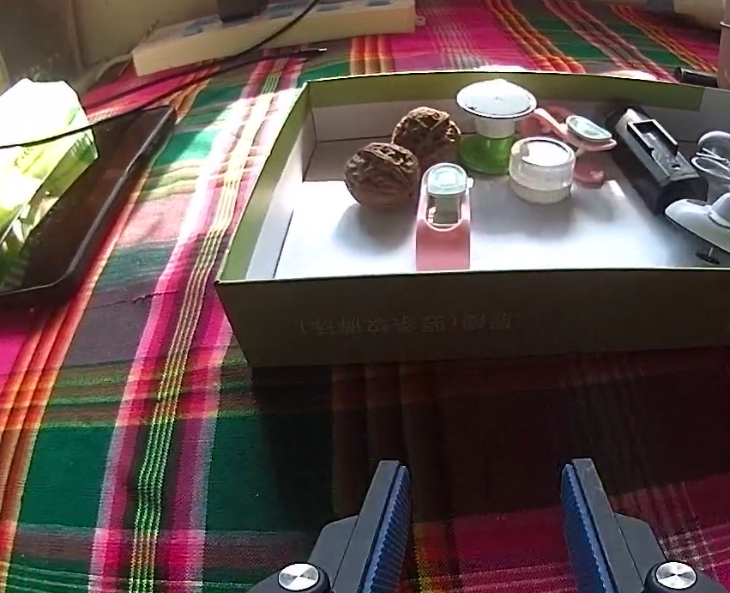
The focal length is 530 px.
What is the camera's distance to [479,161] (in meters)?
0.226

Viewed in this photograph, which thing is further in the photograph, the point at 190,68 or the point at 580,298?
the point at 190,68

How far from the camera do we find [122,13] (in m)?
0.496

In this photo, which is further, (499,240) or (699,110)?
(699,110)

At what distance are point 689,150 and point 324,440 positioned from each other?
0.233 metres

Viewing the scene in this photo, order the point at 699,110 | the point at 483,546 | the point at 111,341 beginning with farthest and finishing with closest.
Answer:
1. the point at 699,110
2. the point at 111,341
3. the point at 483,546

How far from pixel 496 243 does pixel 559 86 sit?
4.00 inches

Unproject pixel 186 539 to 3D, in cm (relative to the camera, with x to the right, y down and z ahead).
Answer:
(-5.2, 6.4, 13.0)

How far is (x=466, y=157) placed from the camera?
0.230 metres

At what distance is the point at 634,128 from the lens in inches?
8.21

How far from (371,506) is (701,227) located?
149 millimetres

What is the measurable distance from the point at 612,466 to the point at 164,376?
0.145 metres

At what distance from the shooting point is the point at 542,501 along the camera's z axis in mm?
123

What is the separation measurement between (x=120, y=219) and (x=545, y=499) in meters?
0.232

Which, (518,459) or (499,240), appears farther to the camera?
(499,240)

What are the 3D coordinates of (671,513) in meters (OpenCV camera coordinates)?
(0.078, 0.057, 0.113)

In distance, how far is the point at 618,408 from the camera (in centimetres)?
13.8

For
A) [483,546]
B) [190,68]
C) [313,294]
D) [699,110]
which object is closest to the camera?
[483,546]

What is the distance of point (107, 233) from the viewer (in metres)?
0.241

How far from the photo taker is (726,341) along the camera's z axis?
0.142m

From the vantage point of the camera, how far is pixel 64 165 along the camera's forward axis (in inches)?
11.78

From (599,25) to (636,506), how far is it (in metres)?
0.462

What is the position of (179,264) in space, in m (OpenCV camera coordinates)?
(-0.079, -0.014, 0.213)
